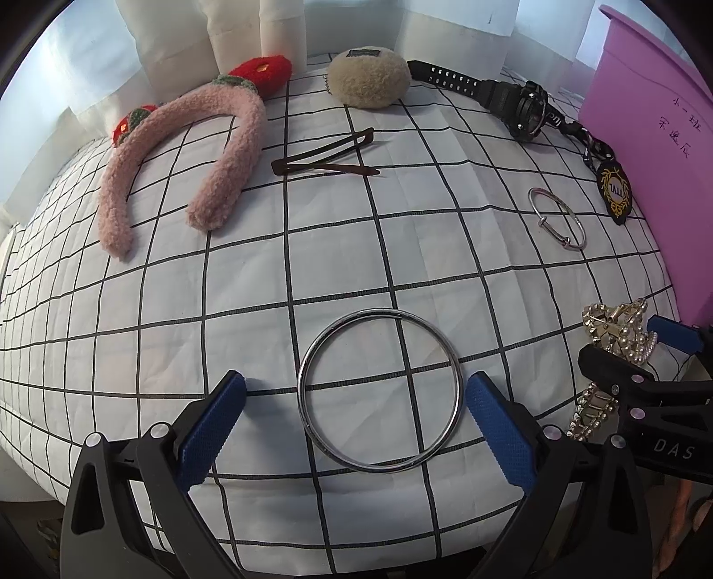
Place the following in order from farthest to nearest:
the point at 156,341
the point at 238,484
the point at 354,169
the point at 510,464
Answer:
the point at 354,169
the point at 156,341
the point at 238,484
the point at 510,464

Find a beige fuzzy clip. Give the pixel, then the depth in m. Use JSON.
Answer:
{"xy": [367, 77], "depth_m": 0.145}

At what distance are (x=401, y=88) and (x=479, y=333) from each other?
0.590 feet

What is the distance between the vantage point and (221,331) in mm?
118

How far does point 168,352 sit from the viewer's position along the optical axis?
0.113 meters

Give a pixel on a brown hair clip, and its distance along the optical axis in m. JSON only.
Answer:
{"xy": [325, 158], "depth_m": 0.152}

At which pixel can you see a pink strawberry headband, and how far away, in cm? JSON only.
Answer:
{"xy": [247, 141], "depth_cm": 13.5}

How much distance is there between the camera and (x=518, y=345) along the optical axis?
114 millimetres

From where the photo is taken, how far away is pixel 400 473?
96mm

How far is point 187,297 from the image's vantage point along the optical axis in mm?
123

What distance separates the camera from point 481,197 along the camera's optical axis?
14.3 centimetres

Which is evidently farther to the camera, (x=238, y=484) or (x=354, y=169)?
(x=354, y=169)

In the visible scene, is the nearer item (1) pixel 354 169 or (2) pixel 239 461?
(2) pixel 239 461

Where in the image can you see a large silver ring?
[379, 392]

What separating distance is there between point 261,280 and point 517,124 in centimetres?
20.9

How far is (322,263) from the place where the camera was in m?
0.129

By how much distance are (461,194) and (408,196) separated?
0.108 feet

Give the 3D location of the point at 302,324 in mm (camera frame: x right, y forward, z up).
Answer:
(-24, 119, -12)

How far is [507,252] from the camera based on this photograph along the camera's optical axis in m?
0.131

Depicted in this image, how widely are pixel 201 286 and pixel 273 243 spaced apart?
4.4 cm

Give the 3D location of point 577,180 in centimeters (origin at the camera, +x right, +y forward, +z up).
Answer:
(19.1, 16.1, 10.1)
